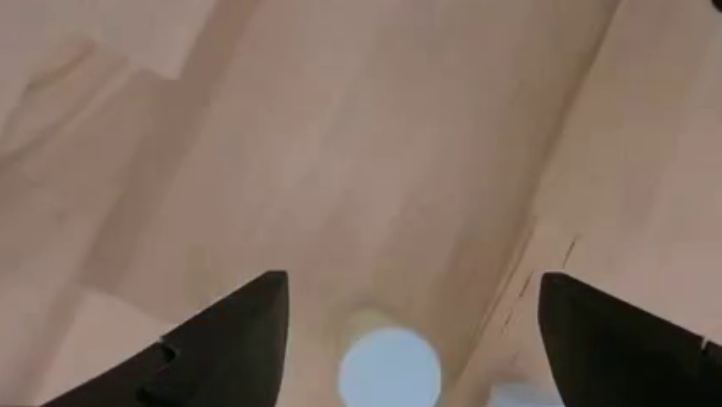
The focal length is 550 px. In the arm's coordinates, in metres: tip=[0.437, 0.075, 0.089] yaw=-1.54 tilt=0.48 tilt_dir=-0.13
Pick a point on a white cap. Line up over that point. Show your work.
White cap: pixel (390, 379)
Going straight down, the gripper lands at: (378, 274)
Offset right in the image ≈ -0.003 m
Offset up in the image ≈ -0.024 m
Image right, in the arm's axes = (cos(yaw), sin(yaw)) = (cos(-1.54), sin(-1.54)) = (0.031, -1.000)
Image up, in the arm's axes = (-sin(yaw), cos(yaw)) = (1.000, 0.031)
Move = offset right × image right + offset up × image up = -0.003 × (0.031, -1.000) + (-0.024) × (1.000, 0.031) = (-0.024, 0.002) m
Goal = tip + move = (0.437, 0.075) + (-0.024, 0.002) = (0.413, 0.077) m
Distance to move = √((-0.024)² + 0.002²) = 0.024 m
Lined up already (within 0.02 m)? 0.024 ≥ 0.02, so no
